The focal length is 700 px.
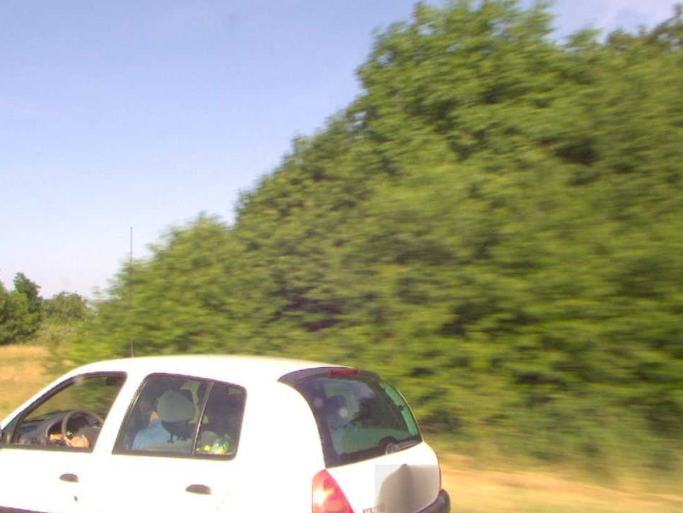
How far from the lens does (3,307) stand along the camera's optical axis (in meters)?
59.3

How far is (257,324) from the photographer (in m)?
16.7

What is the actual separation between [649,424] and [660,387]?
77 centimetres

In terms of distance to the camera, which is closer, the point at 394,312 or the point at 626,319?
the point at 626,319

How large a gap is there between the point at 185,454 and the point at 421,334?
907 cm

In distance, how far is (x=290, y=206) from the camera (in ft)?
68.8

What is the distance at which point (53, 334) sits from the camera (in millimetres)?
60014

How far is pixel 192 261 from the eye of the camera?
16022 mm

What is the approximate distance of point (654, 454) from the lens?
33.0 ft

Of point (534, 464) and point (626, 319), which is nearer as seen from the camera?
point (534, 464)

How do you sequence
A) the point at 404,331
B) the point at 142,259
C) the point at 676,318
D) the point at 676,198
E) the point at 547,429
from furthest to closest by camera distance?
the point at 142,259
the point at 676,198
the point at 404,331
the point at 547,429
the point at 676,318

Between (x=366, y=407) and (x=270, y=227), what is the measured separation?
15454mm

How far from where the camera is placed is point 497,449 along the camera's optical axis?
984 centimetres

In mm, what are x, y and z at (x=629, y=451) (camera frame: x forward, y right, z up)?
(9933, 4035, -2651)

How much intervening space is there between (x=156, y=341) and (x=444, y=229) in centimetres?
674

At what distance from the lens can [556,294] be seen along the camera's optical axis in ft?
38.0

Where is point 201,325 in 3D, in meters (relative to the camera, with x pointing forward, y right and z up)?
(15.41, -3.14, -1.47)

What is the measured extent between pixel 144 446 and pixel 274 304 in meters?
14.2

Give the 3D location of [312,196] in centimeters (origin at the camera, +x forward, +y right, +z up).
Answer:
(2013, -86, 162)

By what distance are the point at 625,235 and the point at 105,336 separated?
11.5 metres

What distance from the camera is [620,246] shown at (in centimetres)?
1214

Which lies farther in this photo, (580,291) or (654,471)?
(580,291)

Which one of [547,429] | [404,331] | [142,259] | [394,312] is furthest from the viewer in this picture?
[142,259]
